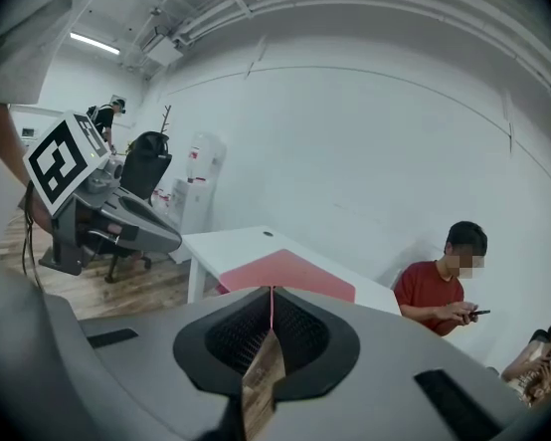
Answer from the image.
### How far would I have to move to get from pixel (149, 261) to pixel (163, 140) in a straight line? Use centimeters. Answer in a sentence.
My estimate is 103.9 centimeters.

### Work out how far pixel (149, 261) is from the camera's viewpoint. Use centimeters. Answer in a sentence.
It's 111.7 centimeters away.

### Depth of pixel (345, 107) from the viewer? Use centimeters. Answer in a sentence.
It's roughly 81.6 centimeters from the lens.

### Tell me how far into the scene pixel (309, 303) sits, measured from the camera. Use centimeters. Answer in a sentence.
Pixel (309, 303) sits about 8.4 centimeters away.

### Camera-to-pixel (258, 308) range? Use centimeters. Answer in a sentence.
That's 9.4 centimeters.

